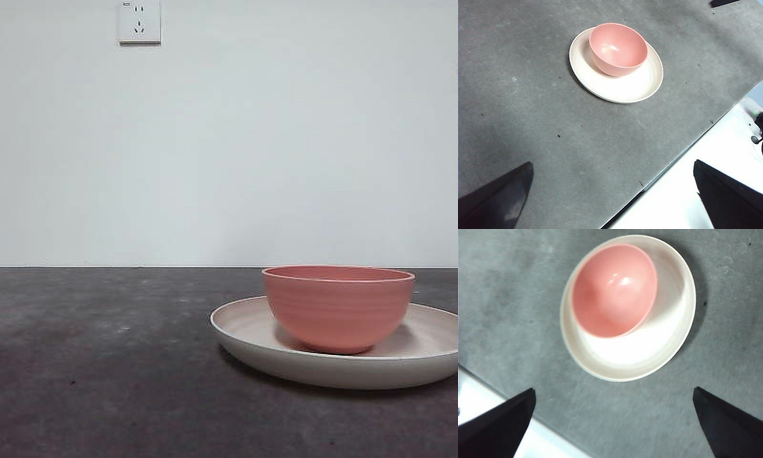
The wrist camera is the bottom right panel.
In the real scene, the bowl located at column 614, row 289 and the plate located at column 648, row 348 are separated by 104 mm, point to point.
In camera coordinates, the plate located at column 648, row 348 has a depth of 296 mm.
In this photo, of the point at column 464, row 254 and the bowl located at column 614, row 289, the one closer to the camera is the bowl located at column 614, row 289.
